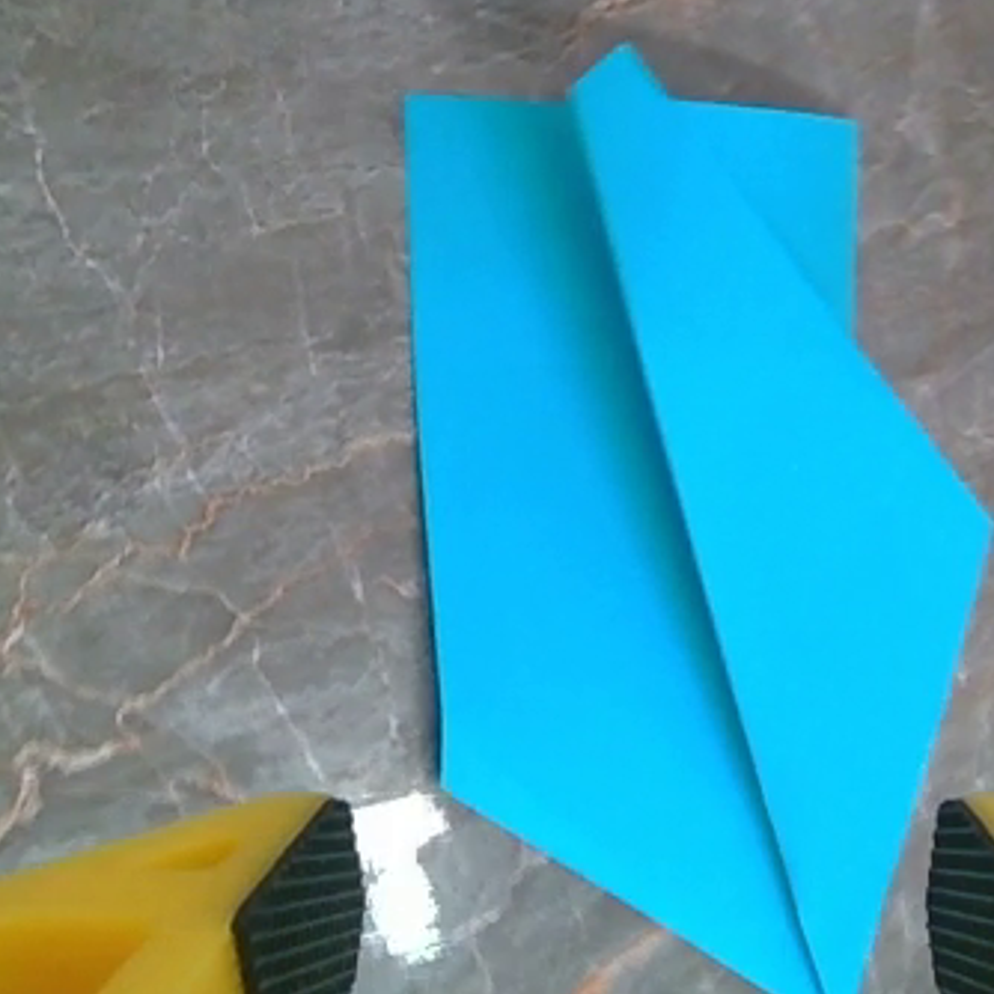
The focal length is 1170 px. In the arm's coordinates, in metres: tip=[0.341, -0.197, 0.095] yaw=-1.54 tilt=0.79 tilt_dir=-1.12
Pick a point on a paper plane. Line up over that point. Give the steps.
Paper plane: pixel (688, 531)
Spot straight below the gripper: (226, 610)
Error right in the image ≈ 0.070 m
Error up in the image ≈ 0.001 m
Image right, in the arm's axes = (cos(yaw), sin(yaw)) = (cos(-1.54), sin(-1.54)) = (0.031, -1.000)
Image up, in the arm's axes = (-sin(yaw), cos(yaw)) = (1.000, 0.031)
Move = error right · image right + error up · image up = 0.070 · (0.031, -1.000) + 0.001 · (1.000, 0.031) = (0.003, -0.070) m
Target = tip + move = (0.341, -0.197) + (0.003, -0.070) = (0.344, -0.267) m
Length of the move = √(0.003² + (-0.070)²) = 0.070 m
Lined up already (within 0.02 m)? 0.070 ≥ 0.02, so no
